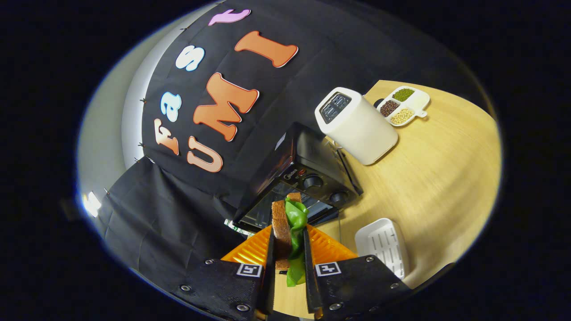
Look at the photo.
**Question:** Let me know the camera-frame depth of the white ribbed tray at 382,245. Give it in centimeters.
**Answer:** The range from the camera to the white ribbed tray at 382,245 is 16.1 centimetres.

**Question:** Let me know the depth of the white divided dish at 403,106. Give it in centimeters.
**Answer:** The range from the camera to the white divided dish at 403,106 is 26.7 centimetres.

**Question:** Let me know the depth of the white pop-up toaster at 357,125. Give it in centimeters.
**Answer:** The range from the camera to the white pop-up toaster at 357,125 is 23.9 centimetres.

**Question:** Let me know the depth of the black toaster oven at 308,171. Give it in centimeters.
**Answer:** The range from the camera to the black toaster oven at 308,171 is 23.0 centimetres.

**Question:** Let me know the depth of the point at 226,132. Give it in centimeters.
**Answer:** The range from the camera to the point at 226,132 is 70.5 centimetres.

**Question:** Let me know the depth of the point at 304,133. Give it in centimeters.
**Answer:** The range from the camera to the point at 304,133 is 33.9 centimetres.

